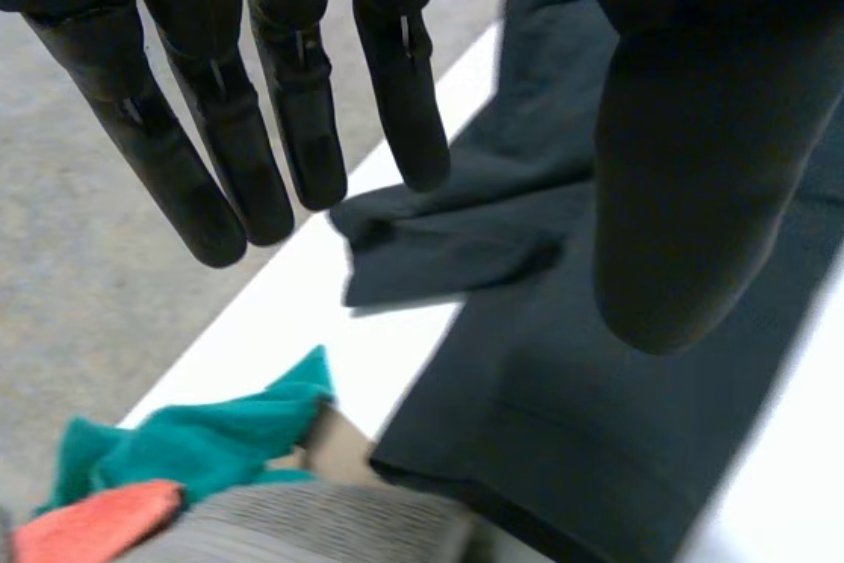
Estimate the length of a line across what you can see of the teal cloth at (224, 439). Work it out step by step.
Physical size ≈ 15.9 cm
Edge pixels: (53, 490), (317, 412)
Apparent size = sqrt((317 - 53)^2 + (490 - 412)^2) = 275 px
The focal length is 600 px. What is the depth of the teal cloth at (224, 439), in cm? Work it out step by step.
Depth = focal length * physical size / apparent size = 600 * 15.9 / 275 = 34.7 cm
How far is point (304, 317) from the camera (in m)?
0.530
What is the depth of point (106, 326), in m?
0.619
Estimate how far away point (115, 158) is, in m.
0.590
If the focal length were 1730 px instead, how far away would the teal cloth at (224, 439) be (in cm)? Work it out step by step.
Depth = focal length * physical size / apparent size = 1730 * 15.9 / 275 = 100.0 cm
